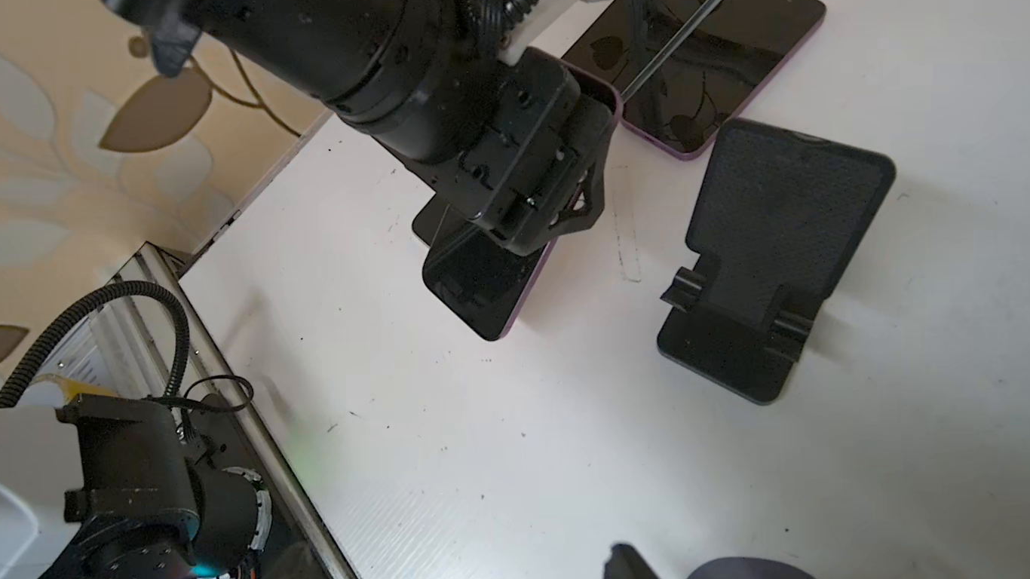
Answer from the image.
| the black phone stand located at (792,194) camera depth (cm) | 22.8 |
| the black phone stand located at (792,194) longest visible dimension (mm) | 136 |
